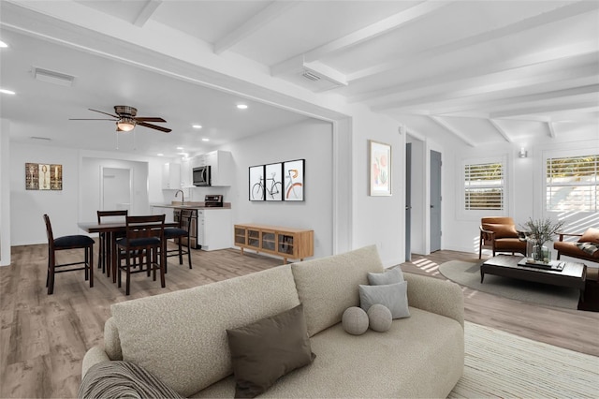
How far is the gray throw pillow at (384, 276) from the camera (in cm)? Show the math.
Endpoints: (368, 281), (402, 273)
Real size ≈ 24.9 cm
Size in the image = sqrt((402 - 368)^2 + (281 - 273)^2) = 35 px
Focal length ≈ 300 px
Depth = focal length * real size / size in the image = 300 * 24.9 / 35 = 213.4 cm
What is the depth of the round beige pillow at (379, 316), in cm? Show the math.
Endpoints: (379, 304), (379, 332)
Real size ≈ 16.5 cm
Size in the image = 332 - 304 = 28 px
Depth = focal length * real size / size in the image = 300 * 16.5 / 28 = 176.8 cm
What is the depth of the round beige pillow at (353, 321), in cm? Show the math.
Endpoints: (354, 306), (354, 335)
Real size ≈ 17.0 cm
Size in the image = 335 - 306 = 29 px
Depth = focal length * real size / size in the image = 300 * 17.0 / 29 = 175.9 cm
